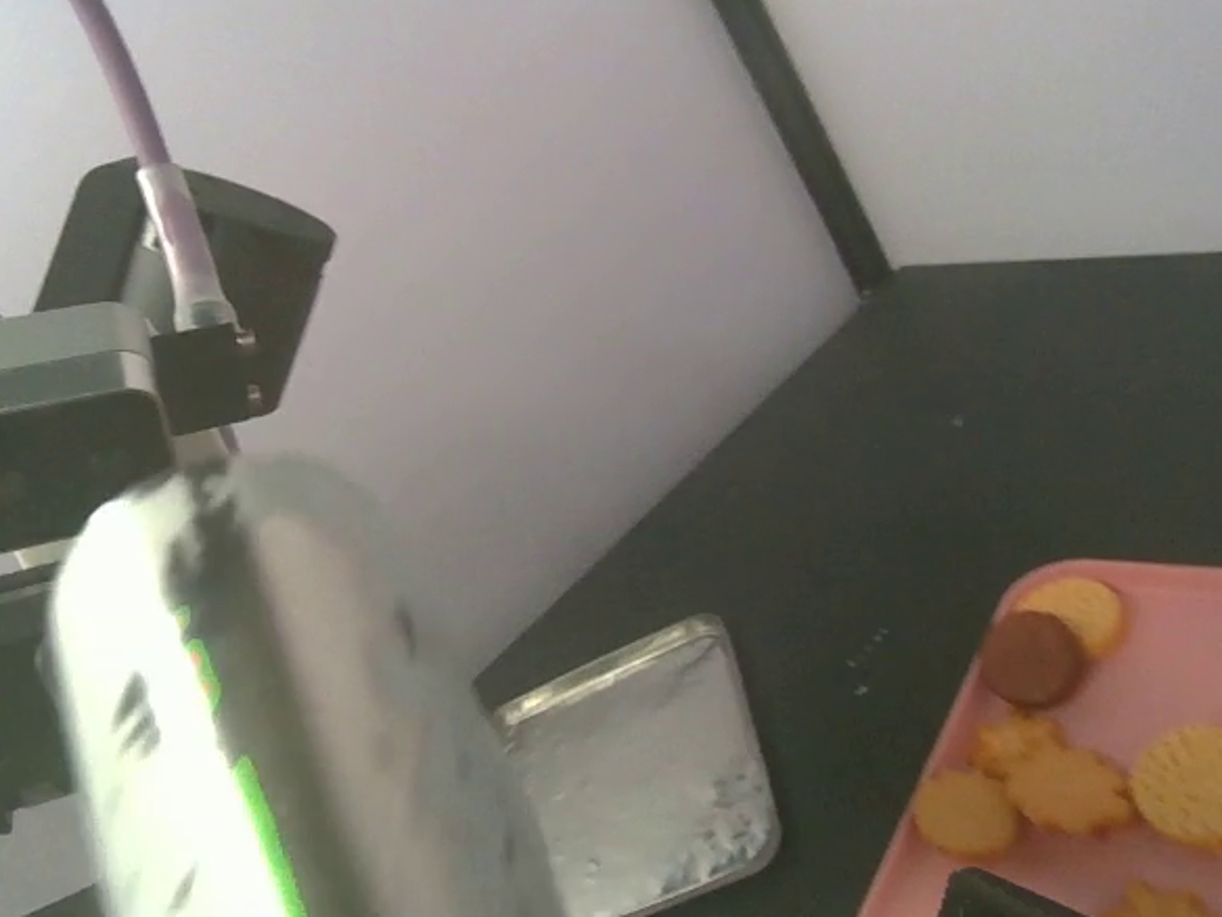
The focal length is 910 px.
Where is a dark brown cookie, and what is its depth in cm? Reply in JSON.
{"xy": [1034, 654], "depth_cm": 40.8}
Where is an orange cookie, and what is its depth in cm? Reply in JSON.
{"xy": [965, 821], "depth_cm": 37.2}
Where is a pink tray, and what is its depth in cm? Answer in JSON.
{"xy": [1200, 666], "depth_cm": 38.3}
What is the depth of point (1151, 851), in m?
0.338
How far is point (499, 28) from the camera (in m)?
0.716
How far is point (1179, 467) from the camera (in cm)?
47.8
